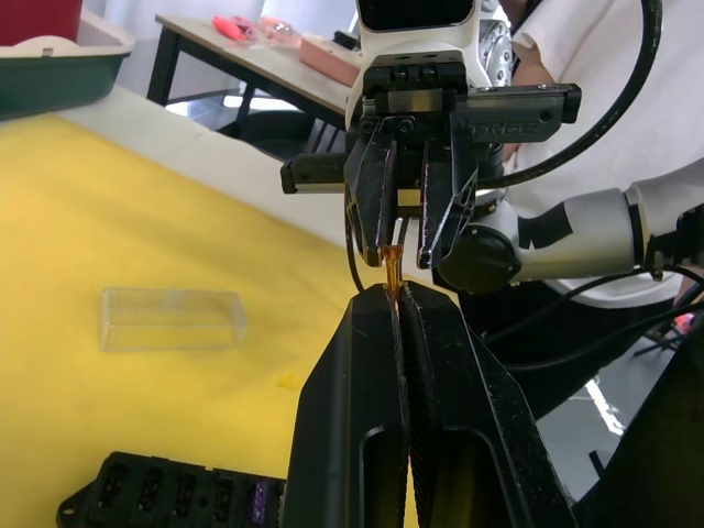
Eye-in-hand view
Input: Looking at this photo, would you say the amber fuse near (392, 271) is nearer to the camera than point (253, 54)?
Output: yes
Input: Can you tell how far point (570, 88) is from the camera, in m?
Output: roughly 0.160 meters
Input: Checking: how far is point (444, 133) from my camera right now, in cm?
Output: roughly 14.8 centimeters
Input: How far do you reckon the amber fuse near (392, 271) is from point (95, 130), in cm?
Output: roughly 51.1 centimeters
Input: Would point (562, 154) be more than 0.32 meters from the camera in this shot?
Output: no
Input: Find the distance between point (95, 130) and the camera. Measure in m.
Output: roughly 0.485 meters
